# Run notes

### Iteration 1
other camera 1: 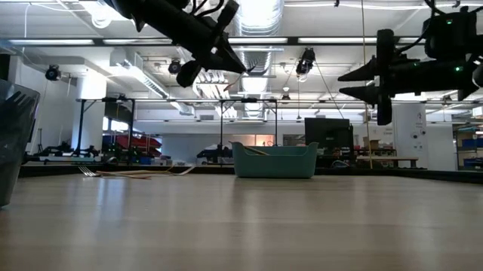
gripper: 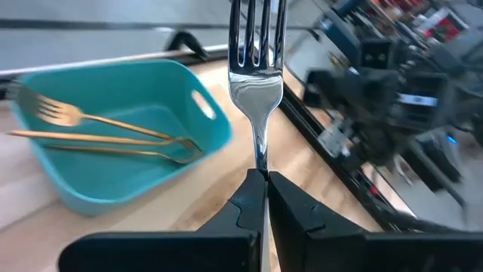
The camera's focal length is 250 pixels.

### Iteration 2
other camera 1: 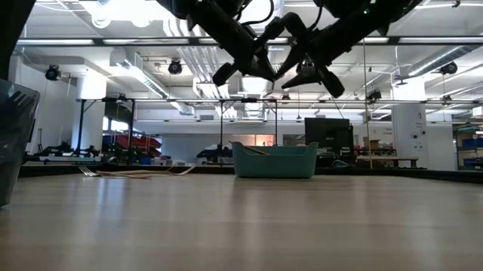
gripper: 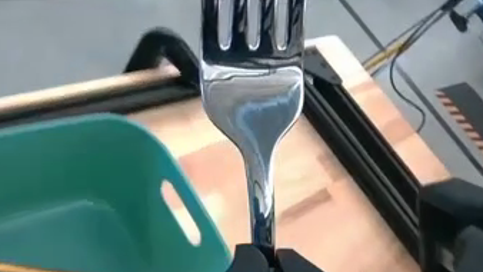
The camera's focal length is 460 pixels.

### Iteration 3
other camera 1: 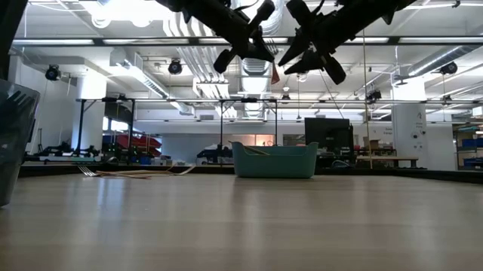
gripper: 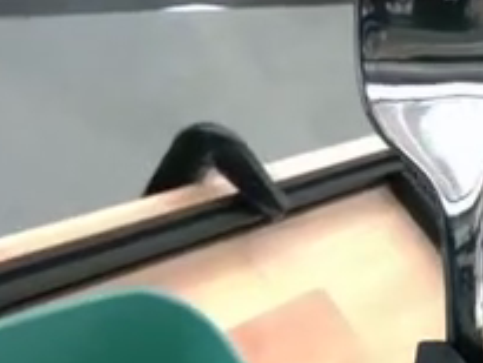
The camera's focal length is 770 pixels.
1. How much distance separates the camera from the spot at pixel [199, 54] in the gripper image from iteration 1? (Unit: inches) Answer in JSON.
{"answer_in": 19.2}
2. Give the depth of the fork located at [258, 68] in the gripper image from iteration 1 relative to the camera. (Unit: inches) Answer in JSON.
{"answer_in": 4.1}
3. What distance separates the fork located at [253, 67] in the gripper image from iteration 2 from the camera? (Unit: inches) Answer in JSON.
{"answer_in": 4.2}
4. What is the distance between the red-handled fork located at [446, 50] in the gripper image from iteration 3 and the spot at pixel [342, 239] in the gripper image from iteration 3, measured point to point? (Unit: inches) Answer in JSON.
{"answer_in": 16.7}
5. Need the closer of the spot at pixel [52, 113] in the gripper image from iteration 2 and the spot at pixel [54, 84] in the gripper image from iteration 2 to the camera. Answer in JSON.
{"answer": "spot at pixel [52, 113] in the gripper image from iteration 2"}
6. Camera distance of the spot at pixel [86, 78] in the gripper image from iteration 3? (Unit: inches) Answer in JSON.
{"answer_in": 76.1}
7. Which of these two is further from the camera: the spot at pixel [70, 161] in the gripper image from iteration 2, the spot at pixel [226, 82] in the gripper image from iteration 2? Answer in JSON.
{"answer": "spot at pixel [70, 161] in the gripper image from iteration 2"}
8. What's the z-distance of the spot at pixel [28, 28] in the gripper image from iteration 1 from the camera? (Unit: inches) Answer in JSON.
{"answer_in": 54.7}
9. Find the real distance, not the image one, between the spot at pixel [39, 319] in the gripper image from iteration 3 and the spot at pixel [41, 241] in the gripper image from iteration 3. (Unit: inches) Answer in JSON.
{"answer_in": 4.4}
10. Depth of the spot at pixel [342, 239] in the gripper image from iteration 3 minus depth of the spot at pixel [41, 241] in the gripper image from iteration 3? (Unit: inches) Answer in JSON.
{"answer_in": 4.1}
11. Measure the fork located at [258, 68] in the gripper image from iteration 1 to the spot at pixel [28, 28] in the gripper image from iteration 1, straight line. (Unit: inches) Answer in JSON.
{"answer_in": 74.1}
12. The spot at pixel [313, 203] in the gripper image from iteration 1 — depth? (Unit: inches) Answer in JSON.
{"answer_in": 2.9}
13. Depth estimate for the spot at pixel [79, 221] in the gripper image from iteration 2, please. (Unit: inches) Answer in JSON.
{"answer_in": 12.6}
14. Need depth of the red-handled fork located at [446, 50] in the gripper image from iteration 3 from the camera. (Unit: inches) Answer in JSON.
{"answer_in": 4.2}
